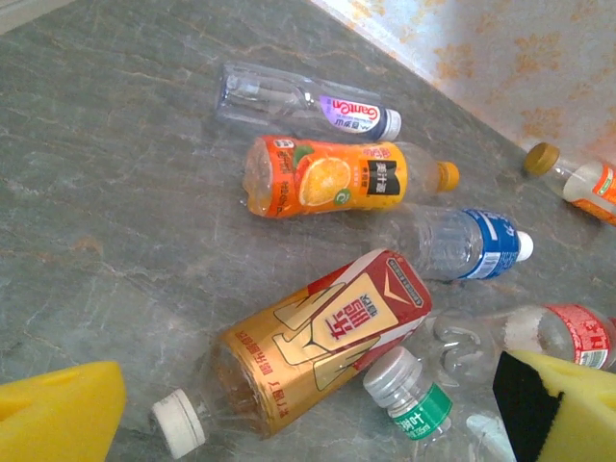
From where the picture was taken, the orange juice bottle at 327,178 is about 28.7 centimeters away.
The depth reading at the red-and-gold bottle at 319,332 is 21.6 centimeters.
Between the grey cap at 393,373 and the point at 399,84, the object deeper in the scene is the point at 399,84.
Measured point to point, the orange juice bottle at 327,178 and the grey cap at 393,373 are 14.4 centimeters apart.
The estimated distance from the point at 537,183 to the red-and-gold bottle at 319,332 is 43.3 centimeters.
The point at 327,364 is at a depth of 20.9 centimeters.
